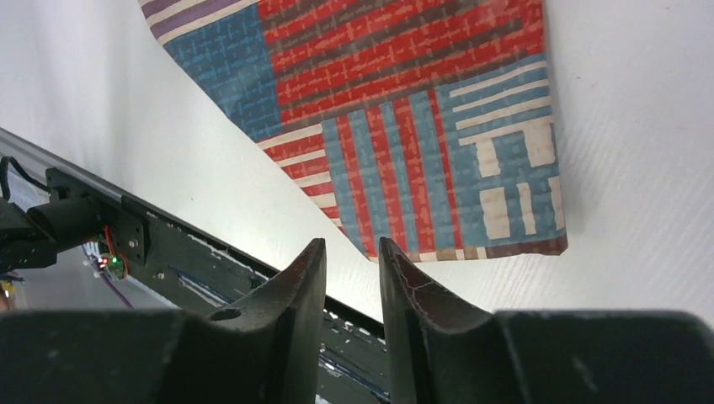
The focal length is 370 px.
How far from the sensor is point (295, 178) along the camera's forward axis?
30.5 cm

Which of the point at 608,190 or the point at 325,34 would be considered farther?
the point at 325,34

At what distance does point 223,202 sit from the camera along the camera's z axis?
379 mm

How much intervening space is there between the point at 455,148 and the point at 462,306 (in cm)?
18.3

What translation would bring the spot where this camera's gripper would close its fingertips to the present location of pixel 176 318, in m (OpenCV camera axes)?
(-0.015, -0.006, -0.115)

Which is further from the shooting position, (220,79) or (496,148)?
(220,79)

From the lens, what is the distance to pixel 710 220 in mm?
205

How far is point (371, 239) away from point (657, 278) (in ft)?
0.61

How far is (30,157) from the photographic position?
1.731 ft

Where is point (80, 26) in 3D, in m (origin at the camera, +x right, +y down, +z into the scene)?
(-0.300, -0.193, 0.394)

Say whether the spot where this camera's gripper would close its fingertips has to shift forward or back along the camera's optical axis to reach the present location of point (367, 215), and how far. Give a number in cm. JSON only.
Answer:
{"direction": "forward", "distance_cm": 13.5}

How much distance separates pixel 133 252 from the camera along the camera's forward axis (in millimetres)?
465

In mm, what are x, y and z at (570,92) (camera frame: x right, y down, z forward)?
(129, -67, 216)

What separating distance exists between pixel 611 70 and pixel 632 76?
11mm

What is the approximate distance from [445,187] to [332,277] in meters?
0.15

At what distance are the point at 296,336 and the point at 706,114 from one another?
24.4 centimetres

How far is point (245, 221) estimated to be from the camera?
37.3 centimetres

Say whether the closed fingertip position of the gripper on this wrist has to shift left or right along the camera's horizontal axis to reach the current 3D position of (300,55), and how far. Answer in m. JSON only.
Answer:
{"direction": "left", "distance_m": 0.041}

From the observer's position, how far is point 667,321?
3.4cm

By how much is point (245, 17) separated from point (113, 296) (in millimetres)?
469

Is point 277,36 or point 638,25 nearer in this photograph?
point 638,25

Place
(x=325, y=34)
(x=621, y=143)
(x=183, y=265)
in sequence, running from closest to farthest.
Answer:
(x=621, y=143) < (x=325, y=34) < (x=183, y=265)

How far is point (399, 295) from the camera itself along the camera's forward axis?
0.287 ft

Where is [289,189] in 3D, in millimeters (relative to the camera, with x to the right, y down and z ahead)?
(-61, -13, 335)

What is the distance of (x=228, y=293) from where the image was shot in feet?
1.36

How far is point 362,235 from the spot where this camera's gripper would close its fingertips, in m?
0.14

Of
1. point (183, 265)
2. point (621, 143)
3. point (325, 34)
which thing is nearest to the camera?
point (621, 143)
